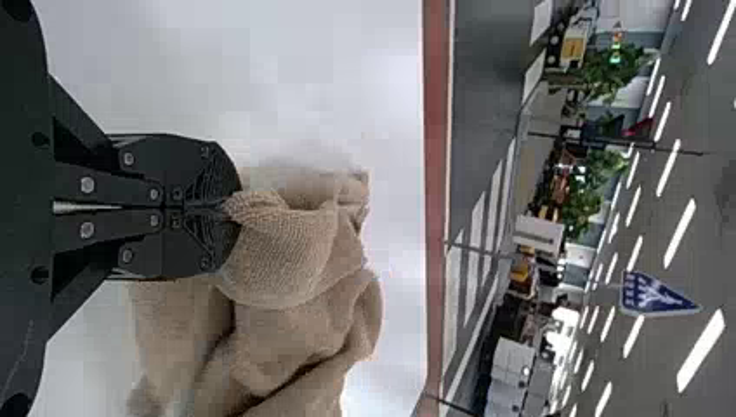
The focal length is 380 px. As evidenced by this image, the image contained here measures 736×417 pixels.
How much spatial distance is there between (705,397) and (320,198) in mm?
5439

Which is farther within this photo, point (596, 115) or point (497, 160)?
point (596, 115)

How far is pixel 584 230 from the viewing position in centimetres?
978.8

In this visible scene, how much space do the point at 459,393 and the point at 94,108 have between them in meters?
7.301

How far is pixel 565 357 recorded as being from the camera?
29.539 feet

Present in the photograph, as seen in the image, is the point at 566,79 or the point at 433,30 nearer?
the point at 433,30

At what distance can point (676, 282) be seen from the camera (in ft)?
17.857

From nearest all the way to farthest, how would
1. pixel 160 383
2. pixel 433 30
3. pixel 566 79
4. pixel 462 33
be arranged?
pixel 160 383
pixel 433 30
pixel 462 33
pixel 566 79

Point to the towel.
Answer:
(285,251)

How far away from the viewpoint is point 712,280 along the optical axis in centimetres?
440.4

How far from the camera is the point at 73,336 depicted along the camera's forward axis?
20.9cm

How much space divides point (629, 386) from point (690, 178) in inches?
138.32

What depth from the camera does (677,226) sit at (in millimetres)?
5861

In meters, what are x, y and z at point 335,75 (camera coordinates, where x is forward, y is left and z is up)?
(0.363, 0.031, 0.127)

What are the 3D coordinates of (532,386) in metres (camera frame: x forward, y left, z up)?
(7.891, -3.464, -3.801)

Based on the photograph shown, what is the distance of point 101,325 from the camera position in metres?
0.220

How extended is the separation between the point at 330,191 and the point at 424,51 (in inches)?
94.38

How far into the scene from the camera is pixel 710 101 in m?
5.921
